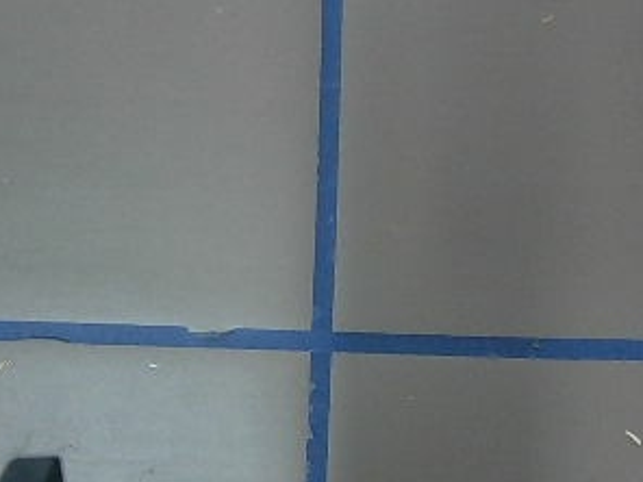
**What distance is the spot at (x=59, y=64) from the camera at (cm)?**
47.5

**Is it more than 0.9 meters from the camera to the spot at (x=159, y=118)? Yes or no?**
no

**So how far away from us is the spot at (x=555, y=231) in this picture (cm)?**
47.6

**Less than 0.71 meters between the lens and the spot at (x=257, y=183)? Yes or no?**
yes

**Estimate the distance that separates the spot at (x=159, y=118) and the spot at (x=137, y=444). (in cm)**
15.4

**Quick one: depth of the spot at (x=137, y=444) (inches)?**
18.8

